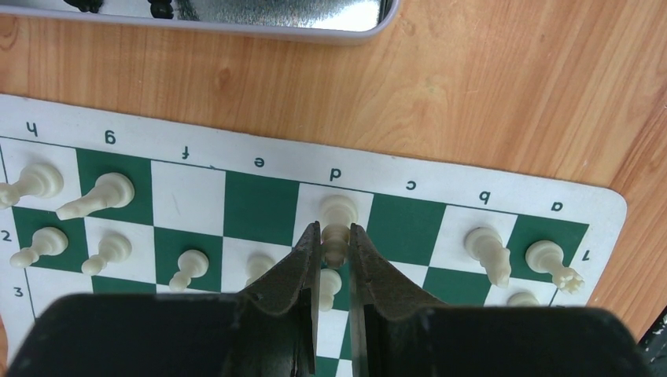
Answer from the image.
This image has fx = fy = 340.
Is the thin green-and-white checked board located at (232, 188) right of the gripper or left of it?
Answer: left
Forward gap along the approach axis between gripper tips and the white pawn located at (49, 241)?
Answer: ~0.4 in
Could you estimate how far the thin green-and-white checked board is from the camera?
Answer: ~6.7 in
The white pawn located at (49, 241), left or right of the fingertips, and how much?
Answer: left 6.0 in
